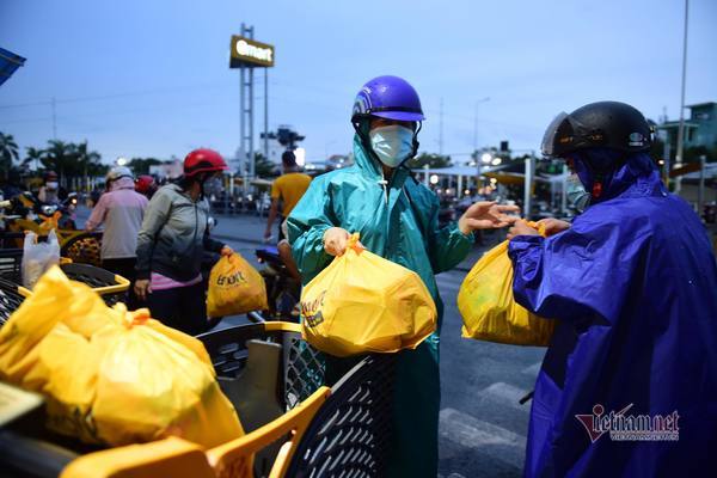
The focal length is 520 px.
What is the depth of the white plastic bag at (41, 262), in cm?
276.6
